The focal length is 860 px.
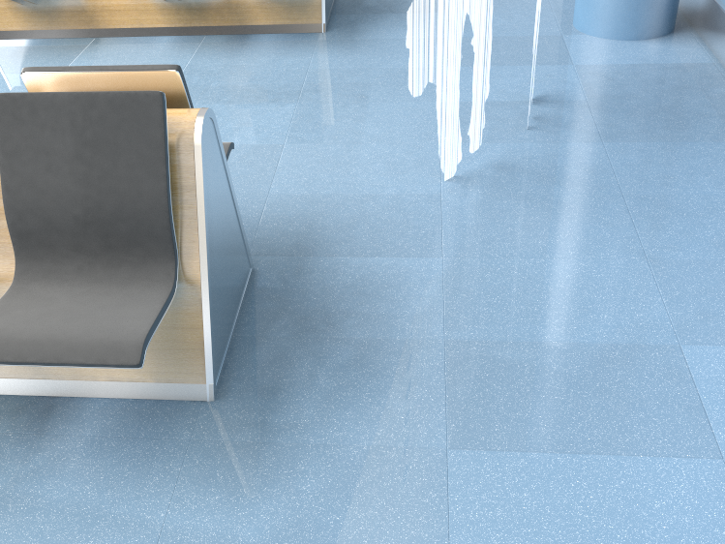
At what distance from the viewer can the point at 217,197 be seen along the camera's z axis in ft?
8.67

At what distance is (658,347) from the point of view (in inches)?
109

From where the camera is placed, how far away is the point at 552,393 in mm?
2598

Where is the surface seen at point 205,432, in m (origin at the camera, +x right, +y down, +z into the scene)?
(-0.46, 0.47, 2.49)

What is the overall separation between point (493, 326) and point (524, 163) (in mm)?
1212

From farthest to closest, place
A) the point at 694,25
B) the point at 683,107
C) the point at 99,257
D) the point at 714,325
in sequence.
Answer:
the point at 694,25 > the point at 683,107 > the point at 714,325 > the point at 99,257

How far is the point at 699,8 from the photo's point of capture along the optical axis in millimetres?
5126

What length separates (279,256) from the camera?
3269 mm

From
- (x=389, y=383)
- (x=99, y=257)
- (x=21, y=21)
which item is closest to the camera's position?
(x=99, y=257)

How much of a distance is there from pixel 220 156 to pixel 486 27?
144cm

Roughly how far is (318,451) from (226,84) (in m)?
2.88

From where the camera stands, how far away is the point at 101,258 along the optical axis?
2.48 m

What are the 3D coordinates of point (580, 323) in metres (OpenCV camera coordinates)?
(0.72, 0.17, 2.88)

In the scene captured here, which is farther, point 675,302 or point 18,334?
point 675,302

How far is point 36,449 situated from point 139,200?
0.79 meters

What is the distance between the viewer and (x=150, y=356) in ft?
8.48

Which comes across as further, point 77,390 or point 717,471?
point 77,390

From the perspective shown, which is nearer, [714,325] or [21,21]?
[714,325]

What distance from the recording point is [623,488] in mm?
2288

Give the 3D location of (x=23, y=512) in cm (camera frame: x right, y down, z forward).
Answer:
(-91, 65, 225)

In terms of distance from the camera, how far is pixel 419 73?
10.9 ft

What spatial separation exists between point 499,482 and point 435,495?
180 millimetres

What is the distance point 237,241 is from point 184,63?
2497mm
